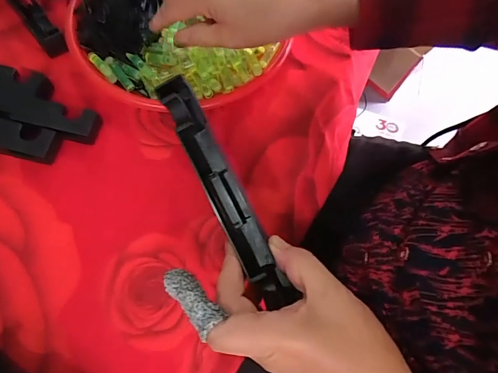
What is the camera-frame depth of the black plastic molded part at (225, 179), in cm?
29.1
